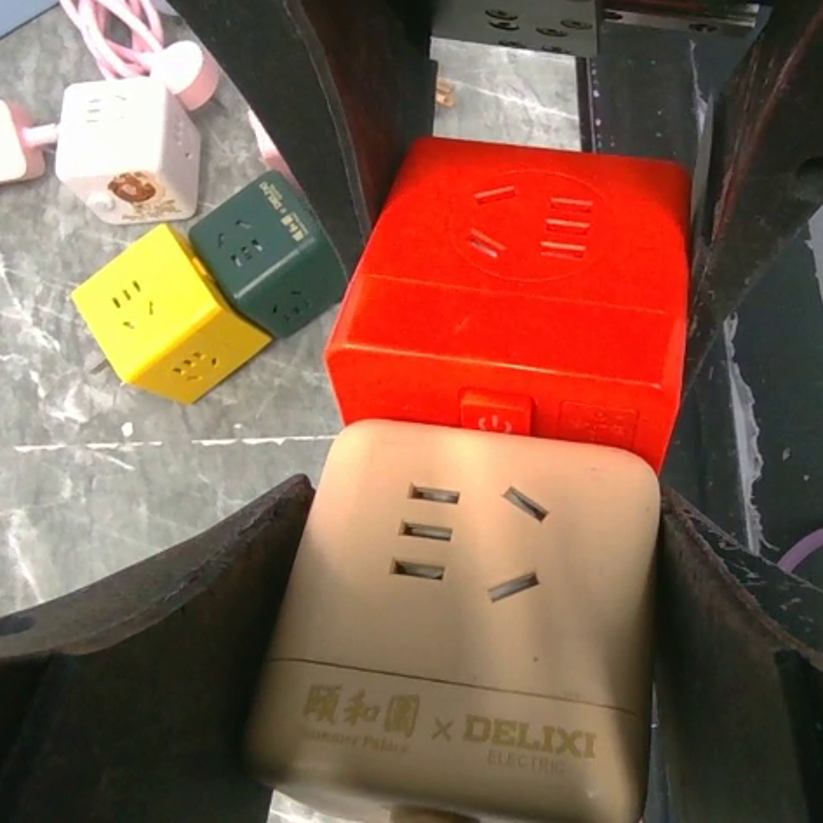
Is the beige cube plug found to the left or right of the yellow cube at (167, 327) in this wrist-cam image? Right
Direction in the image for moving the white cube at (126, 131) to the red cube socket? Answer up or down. Down
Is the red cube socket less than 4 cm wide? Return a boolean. False
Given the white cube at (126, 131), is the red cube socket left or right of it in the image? Right
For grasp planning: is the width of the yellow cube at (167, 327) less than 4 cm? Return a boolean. False
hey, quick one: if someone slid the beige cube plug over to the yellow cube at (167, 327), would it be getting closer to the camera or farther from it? Farther
